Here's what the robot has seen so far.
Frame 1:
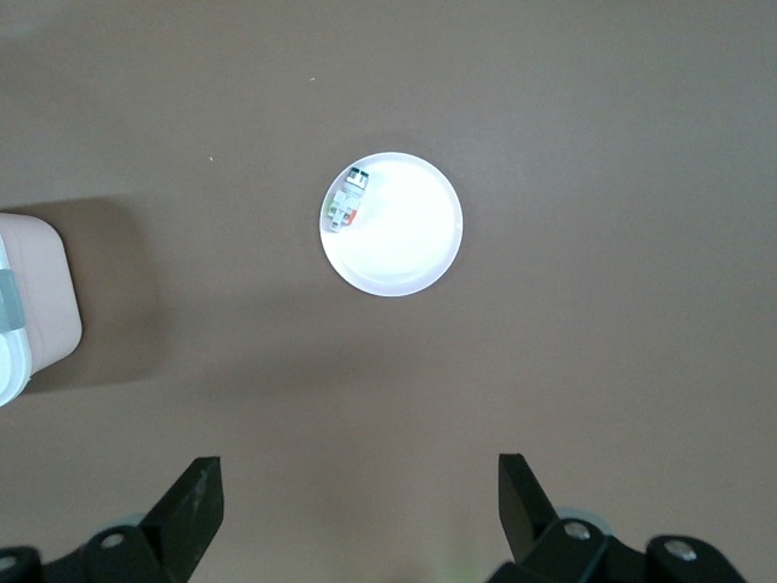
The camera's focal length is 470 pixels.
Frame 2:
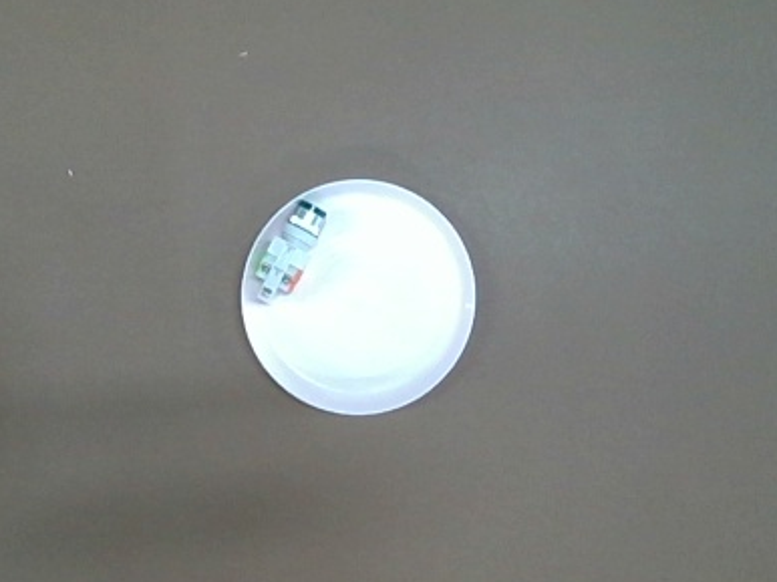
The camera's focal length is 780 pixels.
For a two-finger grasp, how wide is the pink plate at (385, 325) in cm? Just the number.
18.6
